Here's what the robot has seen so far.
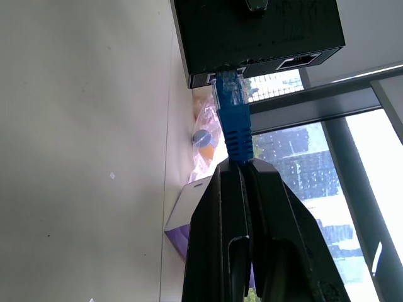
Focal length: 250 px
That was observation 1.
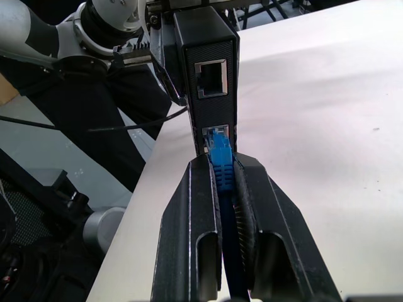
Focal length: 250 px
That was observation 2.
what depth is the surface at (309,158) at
221 mm

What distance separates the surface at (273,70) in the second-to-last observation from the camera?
93 mm

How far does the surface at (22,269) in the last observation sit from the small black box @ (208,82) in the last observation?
383 mm

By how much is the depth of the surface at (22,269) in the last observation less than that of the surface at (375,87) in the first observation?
535 mm

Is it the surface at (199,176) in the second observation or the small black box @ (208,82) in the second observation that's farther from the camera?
the small black box @ (208,82) in the second observation

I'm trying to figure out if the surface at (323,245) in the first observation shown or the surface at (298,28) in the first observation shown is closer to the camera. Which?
the surface at (323,245) in the first observation shown

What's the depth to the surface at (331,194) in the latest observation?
189 mm

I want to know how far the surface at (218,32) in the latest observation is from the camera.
94 mm

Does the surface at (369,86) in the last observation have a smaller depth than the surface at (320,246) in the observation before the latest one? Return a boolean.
false

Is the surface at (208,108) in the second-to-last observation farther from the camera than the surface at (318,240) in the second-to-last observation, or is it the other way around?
the surface at (208,108) in the second-to-last observation

